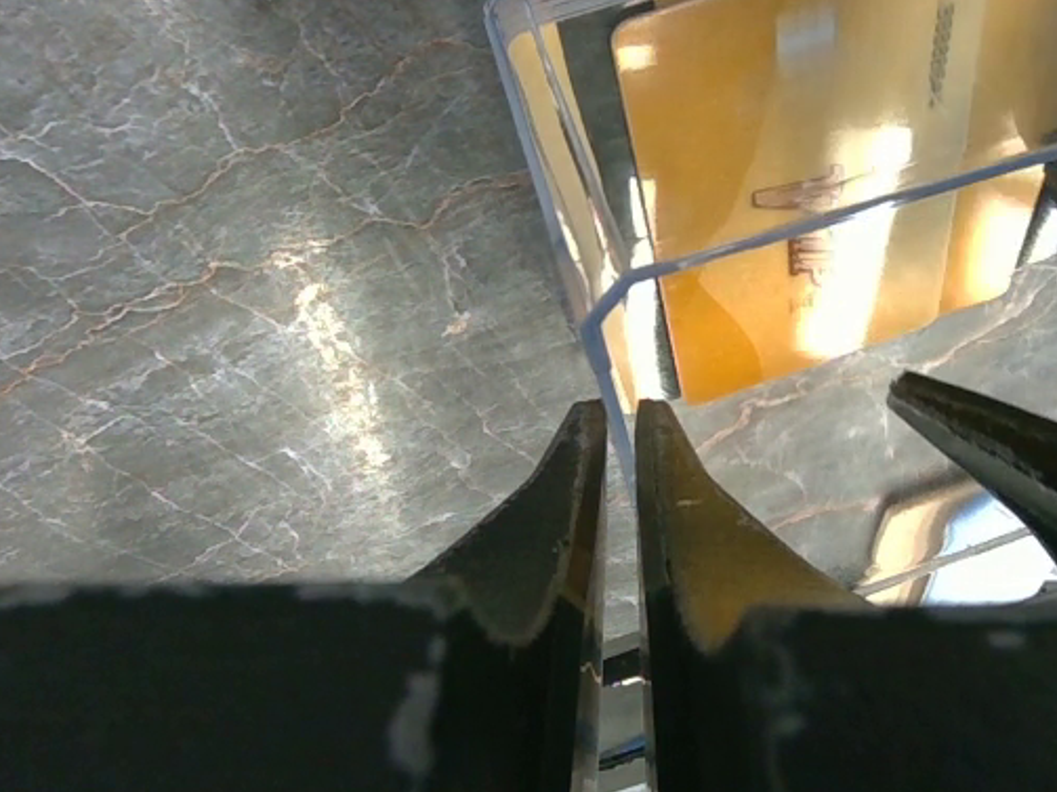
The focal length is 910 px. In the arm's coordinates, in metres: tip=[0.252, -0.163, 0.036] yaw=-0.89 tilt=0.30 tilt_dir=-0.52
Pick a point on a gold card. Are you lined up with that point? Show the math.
Gold card: at (858, 74)
Going straight down, the gripper lands at: (597, 346)
Offset right in the picture ≈ 0.040 m
Offset up in the picture ≈ 0.049 m
Picture right, in the arm's axes = (cos(yaw), sin(yaw)) = (cos(-0.89), sin(-0.89)) = (0.629, -0.777)
Picture up, in the arm's axes = (-sin(yaw), cos(yaw)) = (0.777, 0.629)
Move = offset right × picture right + offset up × picture up = 0.040 × (0.629, -0.777) + 0.049 × (0.777, 0.629) = (0.063, 0.000) m
Goal = tip + move = (0.252, -0.163) + (0.063, 0.000) = (0.315, -0.163) m
Length of the move = √(0.063² + 0.000²) = 0.063 m
Lined up (within 0.02 m)? 0.063 ≥ 0.02, so no
